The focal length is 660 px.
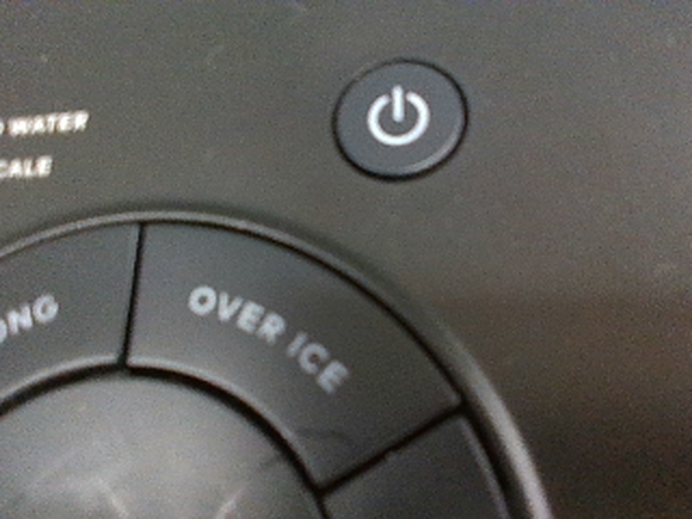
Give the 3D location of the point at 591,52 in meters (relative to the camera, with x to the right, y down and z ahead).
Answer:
(0.021, -0.018, 0.060)

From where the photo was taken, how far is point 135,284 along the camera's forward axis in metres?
0.058

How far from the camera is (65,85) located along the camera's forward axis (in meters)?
0.068

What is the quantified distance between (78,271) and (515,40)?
0.045 meters

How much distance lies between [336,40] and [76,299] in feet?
0.112

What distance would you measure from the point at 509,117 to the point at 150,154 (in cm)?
3.4

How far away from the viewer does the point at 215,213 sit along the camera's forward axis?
0.198ft

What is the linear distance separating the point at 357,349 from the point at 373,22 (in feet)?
0.106

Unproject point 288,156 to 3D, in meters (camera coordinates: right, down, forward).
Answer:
(-0.006, -0.009, 0.061)

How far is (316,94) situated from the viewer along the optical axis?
0.063m

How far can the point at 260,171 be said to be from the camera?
61mm

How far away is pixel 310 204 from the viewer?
0.059 meters

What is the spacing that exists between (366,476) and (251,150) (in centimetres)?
3.1

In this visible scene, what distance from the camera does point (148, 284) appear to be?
0.058m

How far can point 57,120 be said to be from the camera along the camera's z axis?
0.221 feet

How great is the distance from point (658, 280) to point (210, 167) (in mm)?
40

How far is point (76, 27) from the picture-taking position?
7.1cm

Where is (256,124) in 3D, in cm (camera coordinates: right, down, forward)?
(-1.0, -1.3, 6.3)
